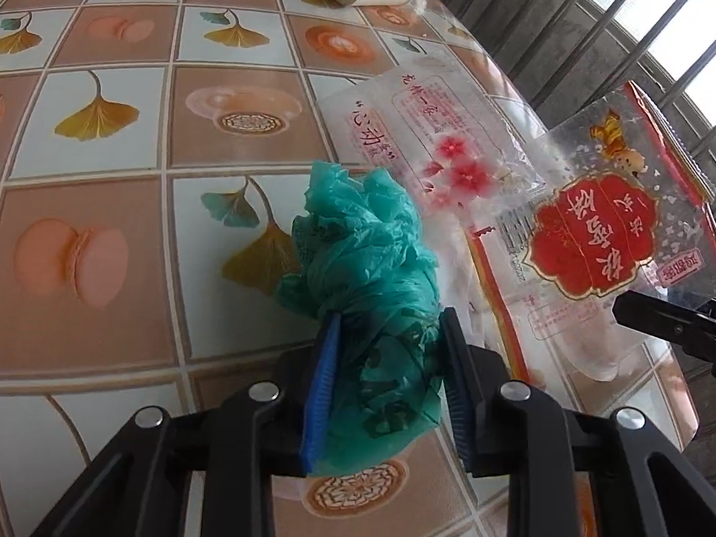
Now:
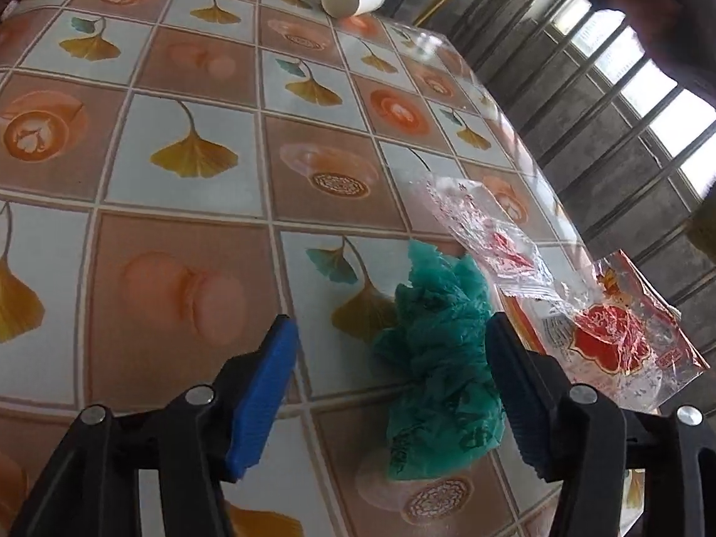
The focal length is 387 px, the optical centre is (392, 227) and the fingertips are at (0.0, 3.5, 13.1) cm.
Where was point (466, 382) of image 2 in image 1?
[376, 336]
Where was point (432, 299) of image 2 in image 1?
[328, 227]
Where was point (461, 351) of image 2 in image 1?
[368, 291]
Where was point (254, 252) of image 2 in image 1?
[143, 204]
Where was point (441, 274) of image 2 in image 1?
[337, 193]
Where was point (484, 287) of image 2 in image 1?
[405, 205]
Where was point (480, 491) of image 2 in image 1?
[418, 477]
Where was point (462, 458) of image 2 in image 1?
[377, 444]
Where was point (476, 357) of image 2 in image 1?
[391, 298]
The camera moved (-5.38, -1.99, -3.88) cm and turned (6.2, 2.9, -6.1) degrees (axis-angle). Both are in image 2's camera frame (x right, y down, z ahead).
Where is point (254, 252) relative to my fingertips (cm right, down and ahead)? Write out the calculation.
Same point in image 1: (143, 204)
Lens distortion: too large to triangulate
Estimated depth ~ 18.8 cm
Right of the camera ~ -7.0 cm
Down from the camera ~ 1.2 cm
From the fingertips = (right, down, depth) - fingertips = (-7.0, 1.2, 18.8) - (0.0, 3.5, 13.1) = (-7.0, -2.3, 5.7) cm
Between the fingers? no
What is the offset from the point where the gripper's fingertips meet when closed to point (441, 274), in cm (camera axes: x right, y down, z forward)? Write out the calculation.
Same point in image 1: (337, 193)
Lens distortion: small
Without the rotation = (337, 193) rotated by (-6.2, -2.9, 6.1) degrees = (319, 228)
Shift in x = 319 - 441 = -122 px
Pixels from centre = 319 - 392 = -73 px
Depth = (focal length * move right - pixels from centre * move ahead) / shift = (387 * (-5.38) - (-73) * (-3.88)) / (-122) = (-2082.06 - 283.24) / (-122) = -2365.3 / (-122) = 19.4 cm
Right of the camera = (x - centre x) * depth / focal length = (441 - 392) * 19.4 / 387 = 2.5 cm
Down from the camera = (y - centre y) * depth / focal length = (274 - 227) * 19.4 / 387 = 2.4 cm
From the fingertips = (right, down, depth) - fingertips = (2.5, 2.4, 19.4) - (0.0, 3.5, 13.1) = (2.5, -1.1, 6.3) cm
Between the fingers? no
